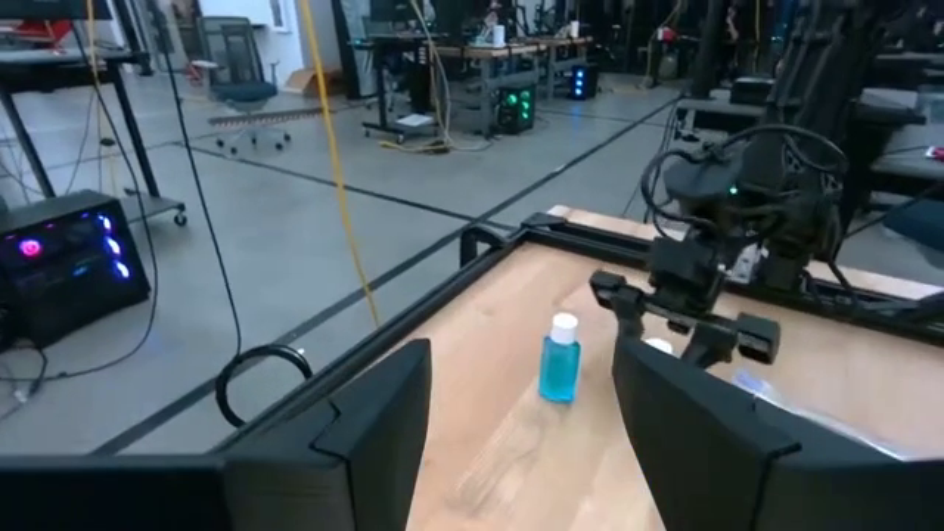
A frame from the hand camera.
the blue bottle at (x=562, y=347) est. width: 3.4 centimetres
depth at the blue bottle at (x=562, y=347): 43.5 centimetres
